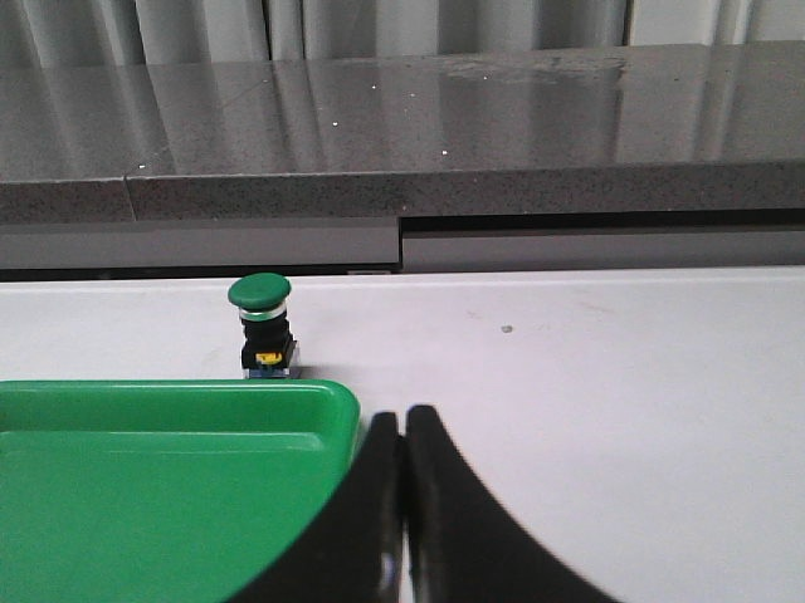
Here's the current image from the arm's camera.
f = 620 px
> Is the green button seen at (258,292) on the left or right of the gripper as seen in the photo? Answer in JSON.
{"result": "left"}
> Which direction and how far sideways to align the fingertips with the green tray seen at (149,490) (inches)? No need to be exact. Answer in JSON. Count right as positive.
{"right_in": -6}
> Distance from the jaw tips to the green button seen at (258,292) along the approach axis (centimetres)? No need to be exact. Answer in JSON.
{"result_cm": 25}
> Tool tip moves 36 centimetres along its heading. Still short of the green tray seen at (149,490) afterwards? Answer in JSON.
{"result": false}
